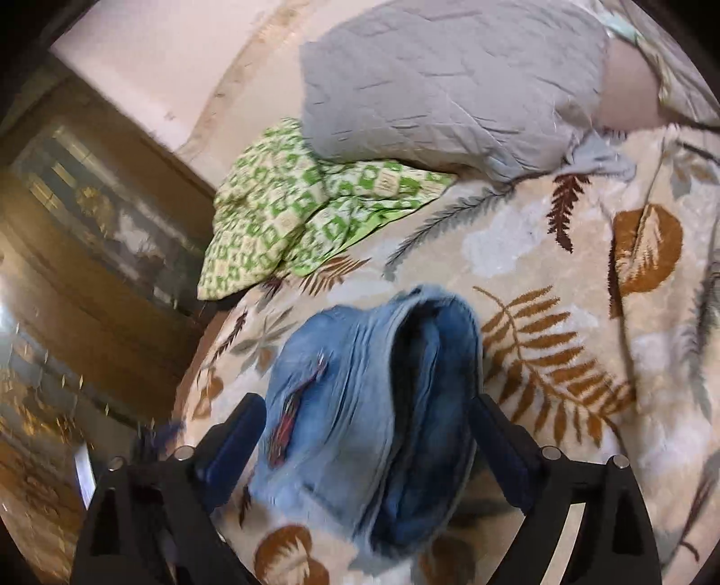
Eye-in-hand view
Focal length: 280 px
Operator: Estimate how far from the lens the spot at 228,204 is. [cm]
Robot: 65.9 cm.
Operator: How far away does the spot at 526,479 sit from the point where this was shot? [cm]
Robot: 6.1 cm.
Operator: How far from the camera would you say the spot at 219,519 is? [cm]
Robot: 27.9 cm.
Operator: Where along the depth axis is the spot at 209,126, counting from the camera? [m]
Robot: 0.827 m.
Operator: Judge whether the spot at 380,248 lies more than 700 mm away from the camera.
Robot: No.
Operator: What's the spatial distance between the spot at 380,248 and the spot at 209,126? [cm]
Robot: 105.3 cm.
